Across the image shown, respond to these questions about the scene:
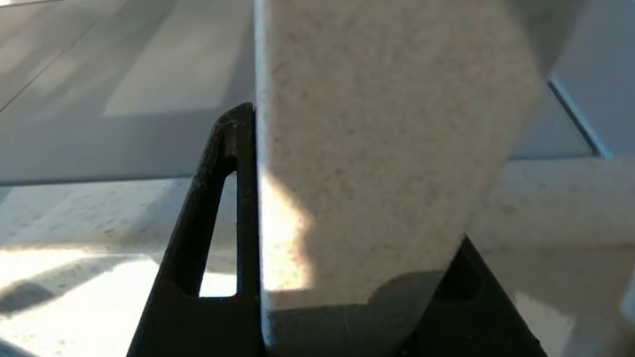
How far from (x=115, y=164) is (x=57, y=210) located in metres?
0.07

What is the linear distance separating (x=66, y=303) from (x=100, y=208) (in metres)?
0.04

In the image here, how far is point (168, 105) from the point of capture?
32.2cm

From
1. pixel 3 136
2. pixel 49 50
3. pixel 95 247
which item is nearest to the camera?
pixel 95 247

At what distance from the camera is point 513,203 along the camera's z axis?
0.628 feet

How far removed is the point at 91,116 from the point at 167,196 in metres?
0.14

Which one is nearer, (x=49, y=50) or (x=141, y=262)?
(x=141, y=262)

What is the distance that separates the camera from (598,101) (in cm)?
28.9

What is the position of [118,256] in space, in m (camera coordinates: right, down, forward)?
(-0.068, 0.027, 0.190)

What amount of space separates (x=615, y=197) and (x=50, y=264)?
0.19 meters

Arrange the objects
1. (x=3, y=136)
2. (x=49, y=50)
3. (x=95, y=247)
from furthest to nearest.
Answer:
(x=49, y=50)
(x=3, y=136)
(x=95, y=247)

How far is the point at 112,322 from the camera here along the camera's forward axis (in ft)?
0.68

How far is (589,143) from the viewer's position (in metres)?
0.26

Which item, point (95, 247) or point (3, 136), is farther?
point (3, 136)

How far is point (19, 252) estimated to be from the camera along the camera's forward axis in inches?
7.45

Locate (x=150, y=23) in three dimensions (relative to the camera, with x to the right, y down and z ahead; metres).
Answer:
(-0.139, -0.129, 0.455)

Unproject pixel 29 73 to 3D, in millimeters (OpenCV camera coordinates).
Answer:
(-209, -76, 388)

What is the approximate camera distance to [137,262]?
0.629 ft

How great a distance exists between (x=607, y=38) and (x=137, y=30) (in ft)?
1.08

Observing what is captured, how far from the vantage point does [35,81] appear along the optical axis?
14.69 inches

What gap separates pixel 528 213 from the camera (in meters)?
0.19
